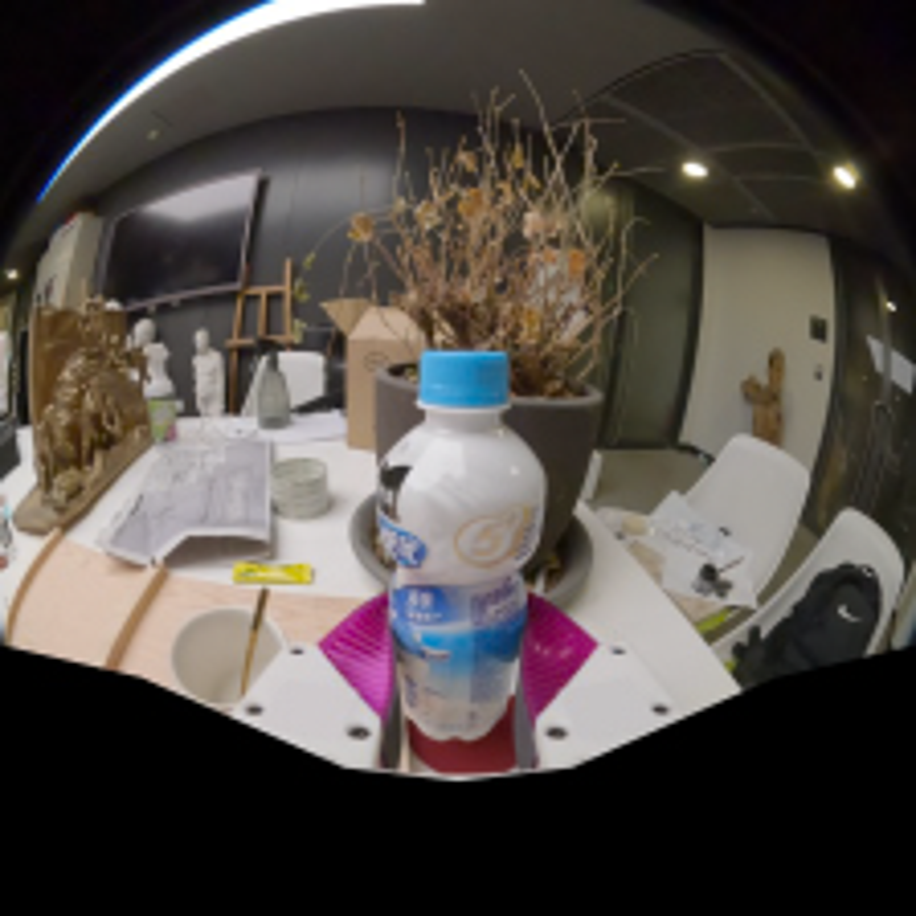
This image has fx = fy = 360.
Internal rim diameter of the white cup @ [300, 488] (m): 0.07 m
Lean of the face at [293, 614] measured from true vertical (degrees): 90 degrees
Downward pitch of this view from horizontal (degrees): 22 degrees
